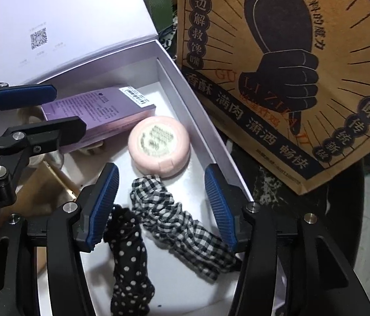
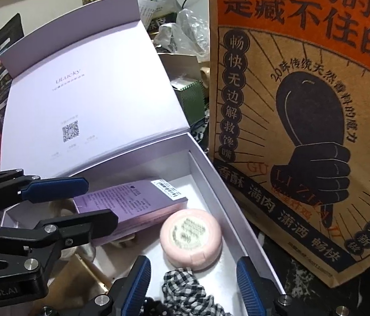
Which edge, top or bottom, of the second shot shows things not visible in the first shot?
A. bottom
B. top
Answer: B.
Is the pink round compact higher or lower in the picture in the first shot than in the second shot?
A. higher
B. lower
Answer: A.
